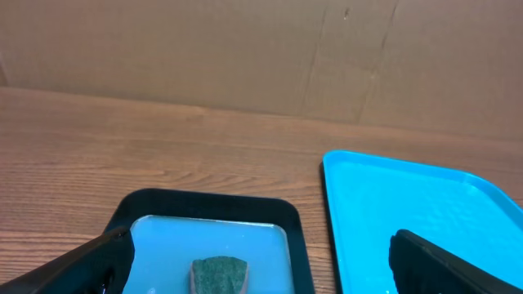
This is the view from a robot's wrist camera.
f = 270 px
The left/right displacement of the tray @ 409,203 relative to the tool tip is 22 cm to the right.
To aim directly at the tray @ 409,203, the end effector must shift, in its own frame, down.
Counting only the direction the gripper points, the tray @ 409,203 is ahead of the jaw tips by 25 cm.
